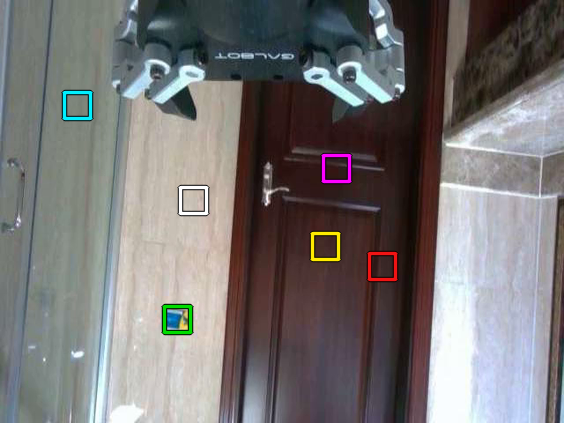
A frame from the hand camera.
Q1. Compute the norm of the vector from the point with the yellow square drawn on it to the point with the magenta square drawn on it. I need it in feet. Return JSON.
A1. {"value_ft": 0.8}

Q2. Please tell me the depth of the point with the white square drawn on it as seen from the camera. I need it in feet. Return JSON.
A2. {"value_ft": 3.9}

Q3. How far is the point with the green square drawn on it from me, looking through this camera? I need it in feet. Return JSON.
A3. {"value_ft": 4.0}

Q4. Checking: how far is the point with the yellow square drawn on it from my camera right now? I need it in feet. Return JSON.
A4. {"value_ft": 4.1}

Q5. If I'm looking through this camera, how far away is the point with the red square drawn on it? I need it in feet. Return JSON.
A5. {"value_ft": 4.0}

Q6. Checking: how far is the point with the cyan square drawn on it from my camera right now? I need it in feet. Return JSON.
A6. {"value_ft": 3.3}

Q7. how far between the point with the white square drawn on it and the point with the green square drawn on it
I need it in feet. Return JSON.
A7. {"value_ft": 1.3}

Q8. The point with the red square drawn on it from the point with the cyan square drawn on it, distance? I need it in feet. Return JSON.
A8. {"value_ft": 4.1}

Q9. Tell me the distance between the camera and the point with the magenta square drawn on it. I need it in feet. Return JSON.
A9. {"value_ft": 4.0}

